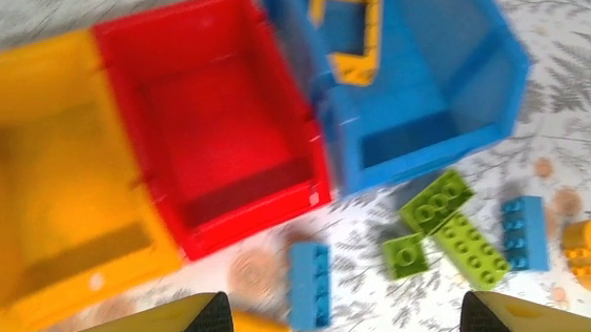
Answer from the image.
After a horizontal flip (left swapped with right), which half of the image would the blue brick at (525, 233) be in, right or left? left
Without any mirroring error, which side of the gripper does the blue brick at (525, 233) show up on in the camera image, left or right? right
